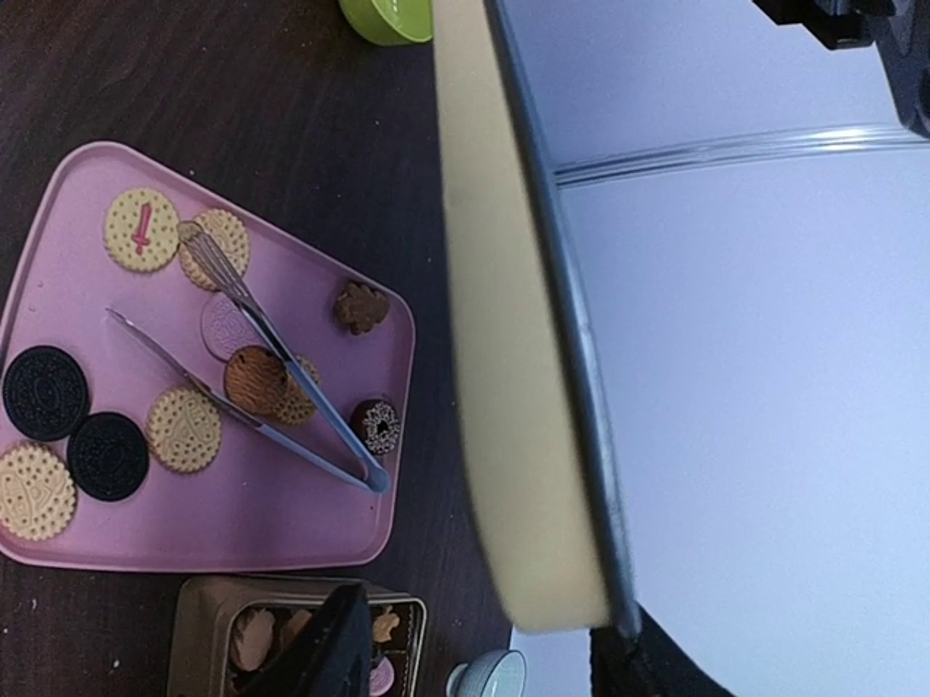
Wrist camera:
To reach the tan cookie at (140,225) from the image centre, should the gripper move away from or towards the image's left edge? -> Towards
Which way, right or left, should the robot turn its wrist to bring the tan cookie to the middle of the picture? -> Left
